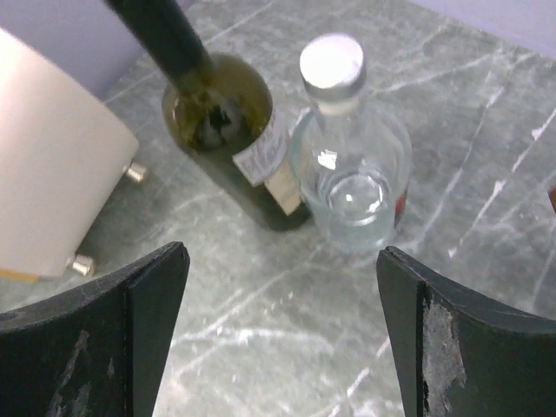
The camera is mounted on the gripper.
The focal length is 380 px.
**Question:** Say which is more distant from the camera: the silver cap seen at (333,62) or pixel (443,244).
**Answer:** pixel (443,244)

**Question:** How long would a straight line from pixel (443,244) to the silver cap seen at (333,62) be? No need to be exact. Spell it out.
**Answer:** twenty-five centimetres

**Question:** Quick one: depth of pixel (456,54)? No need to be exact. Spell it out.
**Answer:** forty-three centimetres

